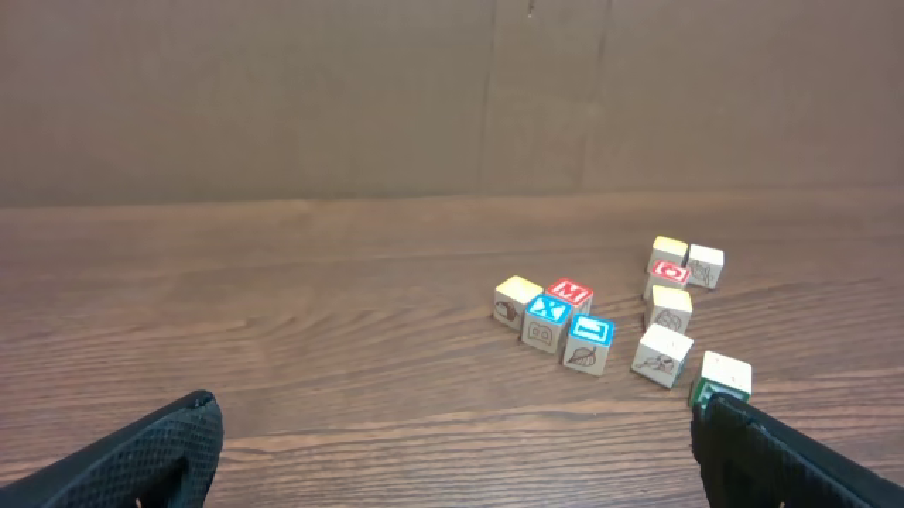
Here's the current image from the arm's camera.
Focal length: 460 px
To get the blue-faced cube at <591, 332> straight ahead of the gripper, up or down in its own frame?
down
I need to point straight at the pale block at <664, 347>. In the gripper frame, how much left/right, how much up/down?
right by 15.1cm, down by 13.1cm
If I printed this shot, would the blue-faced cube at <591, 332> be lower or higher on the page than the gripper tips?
higher
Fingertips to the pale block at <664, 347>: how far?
approximately 27.9cm
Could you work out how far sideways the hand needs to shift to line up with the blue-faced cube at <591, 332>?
right by 10.1cm
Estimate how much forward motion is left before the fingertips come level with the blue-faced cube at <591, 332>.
approximately 20.7cm
